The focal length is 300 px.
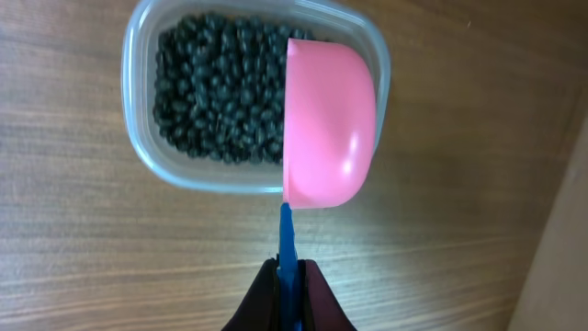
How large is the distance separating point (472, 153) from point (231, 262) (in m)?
0.307

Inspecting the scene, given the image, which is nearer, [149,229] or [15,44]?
[15,44]

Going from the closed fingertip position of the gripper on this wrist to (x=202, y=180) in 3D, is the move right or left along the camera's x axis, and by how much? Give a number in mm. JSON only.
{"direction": "left", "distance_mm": 53}

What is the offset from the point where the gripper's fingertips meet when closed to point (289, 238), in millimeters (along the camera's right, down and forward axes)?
(0, -13, -6)

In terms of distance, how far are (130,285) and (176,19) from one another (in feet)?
0.709

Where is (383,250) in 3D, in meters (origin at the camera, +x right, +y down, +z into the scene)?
(0.109, 0.100, 0.349)

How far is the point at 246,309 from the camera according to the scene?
63 millimetres

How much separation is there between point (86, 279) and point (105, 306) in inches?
1.22

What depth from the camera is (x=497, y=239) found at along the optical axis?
423 mm

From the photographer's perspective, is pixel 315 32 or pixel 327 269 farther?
pixel 327 269

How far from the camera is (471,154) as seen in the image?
1.178 ft

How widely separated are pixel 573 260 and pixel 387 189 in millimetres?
342

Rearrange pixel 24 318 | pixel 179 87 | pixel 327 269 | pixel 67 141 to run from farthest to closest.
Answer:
1. pixel 327 269
2. pixel 24 318
3. pixel 67 141
4. pixel 179 87

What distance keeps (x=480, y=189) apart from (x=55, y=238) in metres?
0.453

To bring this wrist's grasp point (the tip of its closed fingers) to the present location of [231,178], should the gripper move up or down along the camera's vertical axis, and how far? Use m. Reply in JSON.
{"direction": "up", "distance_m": 0.026}

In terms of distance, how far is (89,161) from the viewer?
218mm

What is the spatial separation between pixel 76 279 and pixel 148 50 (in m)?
0.196

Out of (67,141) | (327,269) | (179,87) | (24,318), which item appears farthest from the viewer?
(327,269)

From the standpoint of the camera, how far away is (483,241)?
413 mm

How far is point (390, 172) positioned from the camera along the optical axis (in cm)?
32.0

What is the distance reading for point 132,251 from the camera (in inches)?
9.68

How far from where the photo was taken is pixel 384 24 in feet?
0.898

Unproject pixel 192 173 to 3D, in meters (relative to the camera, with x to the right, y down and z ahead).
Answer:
(-0.059, 0.005, 0.178)

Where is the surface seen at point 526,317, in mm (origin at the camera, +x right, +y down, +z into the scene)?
(389, 251, 486)

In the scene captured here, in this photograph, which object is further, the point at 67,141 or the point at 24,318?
the point at 24,318

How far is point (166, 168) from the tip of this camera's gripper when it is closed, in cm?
10.7

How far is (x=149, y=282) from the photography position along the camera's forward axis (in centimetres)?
25.8
